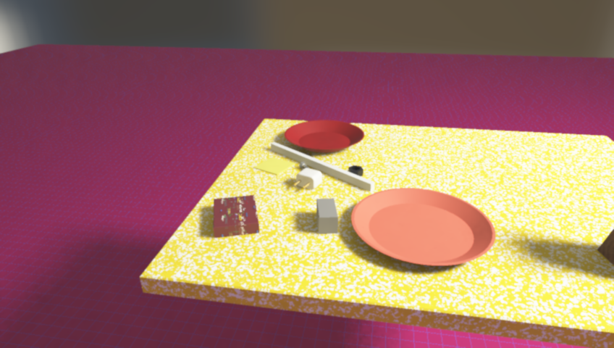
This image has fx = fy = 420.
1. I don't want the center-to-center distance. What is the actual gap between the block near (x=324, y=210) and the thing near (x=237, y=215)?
9 centimeters
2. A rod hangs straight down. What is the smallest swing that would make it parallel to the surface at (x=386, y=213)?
90 deg
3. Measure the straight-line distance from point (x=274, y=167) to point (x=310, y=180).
12 centimeters
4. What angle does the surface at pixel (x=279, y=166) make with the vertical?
90 deg
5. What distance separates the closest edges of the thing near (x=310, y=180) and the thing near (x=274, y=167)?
5 centimeters
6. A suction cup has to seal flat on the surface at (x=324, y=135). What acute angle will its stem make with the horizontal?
90 deg
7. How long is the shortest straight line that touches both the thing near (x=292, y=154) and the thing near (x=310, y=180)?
4 centimeters
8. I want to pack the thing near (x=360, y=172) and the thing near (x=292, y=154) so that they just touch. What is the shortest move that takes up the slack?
1 centimeter
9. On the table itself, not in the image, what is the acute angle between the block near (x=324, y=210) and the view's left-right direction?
87 deg
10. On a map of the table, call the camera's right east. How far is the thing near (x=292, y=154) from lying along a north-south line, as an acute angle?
45 deg
